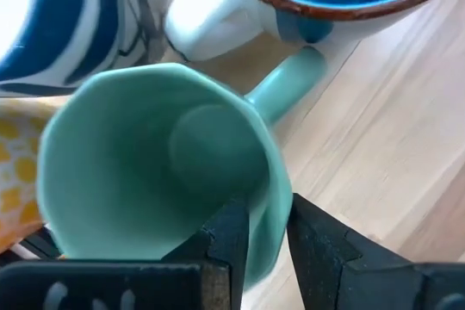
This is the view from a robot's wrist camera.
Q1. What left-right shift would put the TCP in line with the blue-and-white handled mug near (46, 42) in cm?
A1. Left by 7.2 cm.

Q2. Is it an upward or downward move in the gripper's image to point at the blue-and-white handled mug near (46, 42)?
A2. Up.

